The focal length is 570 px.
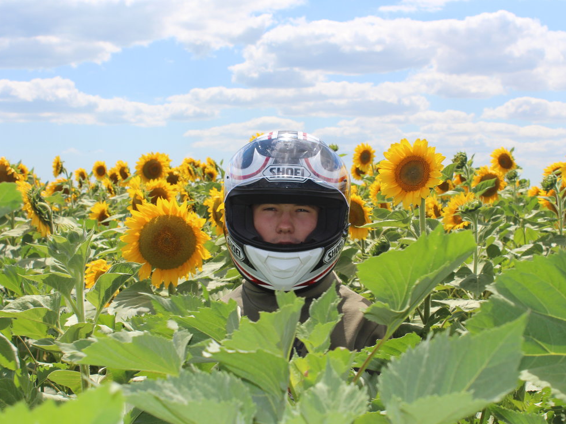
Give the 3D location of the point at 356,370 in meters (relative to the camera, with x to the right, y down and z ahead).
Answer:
(0.18, 0.40, 1.40)

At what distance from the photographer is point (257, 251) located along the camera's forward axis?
3.20 meters

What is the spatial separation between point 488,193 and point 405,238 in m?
4.29

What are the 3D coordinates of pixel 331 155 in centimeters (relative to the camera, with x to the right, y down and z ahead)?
(30, -34, 343)

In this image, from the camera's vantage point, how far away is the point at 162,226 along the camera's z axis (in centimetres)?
405

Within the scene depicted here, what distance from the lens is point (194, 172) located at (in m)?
12.8

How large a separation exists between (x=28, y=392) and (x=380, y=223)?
113 inches

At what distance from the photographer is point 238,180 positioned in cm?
333

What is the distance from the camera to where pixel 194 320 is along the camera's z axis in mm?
949

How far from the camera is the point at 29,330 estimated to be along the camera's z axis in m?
1.71

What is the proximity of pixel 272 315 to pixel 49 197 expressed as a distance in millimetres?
5592

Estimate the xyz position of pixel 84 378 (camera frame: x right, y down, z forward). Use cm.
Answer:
(-54, 45, 154)

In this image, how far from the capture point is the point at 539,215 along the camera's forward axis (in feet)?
20.1

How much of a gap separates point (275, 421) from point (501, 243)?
5.50m

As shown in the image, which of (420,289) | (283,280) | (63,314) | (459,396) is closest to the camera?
(459,396)

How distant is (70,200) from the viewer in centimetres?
1060

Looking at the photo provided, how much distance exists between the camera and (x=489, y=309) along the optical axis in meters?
0.83

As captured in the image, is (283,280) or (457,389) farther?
(283,280)

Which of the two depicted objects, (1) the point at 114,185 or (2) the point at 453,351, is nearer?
(2) the point at 453,351

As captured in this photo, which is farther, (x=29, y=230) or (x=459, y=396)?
(x=29, y=230)

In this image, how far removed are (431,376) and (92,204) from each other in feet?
34.0

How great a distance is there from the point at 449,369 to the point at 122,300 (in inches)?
122

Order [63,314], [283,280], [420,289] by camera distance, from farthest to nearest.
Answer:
1. [283,280]
2. [63,314]
3. [420,289]
